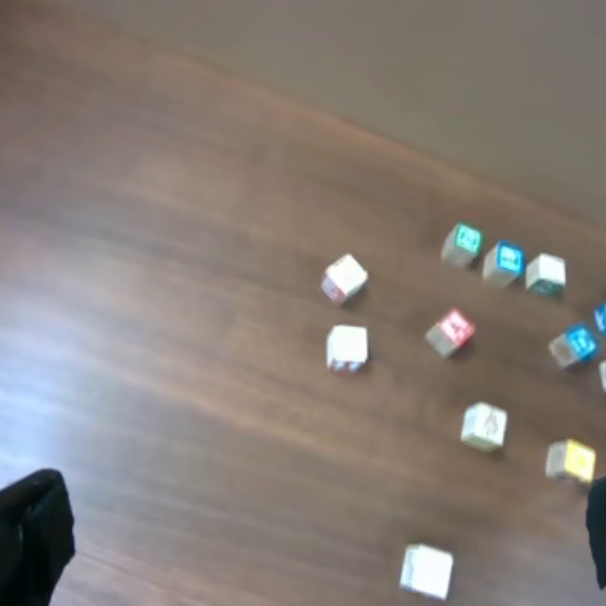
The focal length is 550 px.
**Question:** Along the tool's up/down axis, how far is the cream cube at (430, 563) from the gripper's pointing line?
**Answer:** 0.297 m down

**Question:** Would the gripper have to move left or right to meet the cream cube at (430, 563)?
**Answer:** right

**Question:** Along the approach direction, how far is the red-numbered cube at (448, 335) past the fingertips?
**Answer:** approx. 0.386 m

**Question:** Tell me whether the red-numbered cube at (448, 335) sits left of the fingers. True or false?
**Answer:** false

**Question:** What's the forward offset of the cream cube at (430, 563) from the fingertips along the tool axis?
**Answer:** approx. 0.223 m

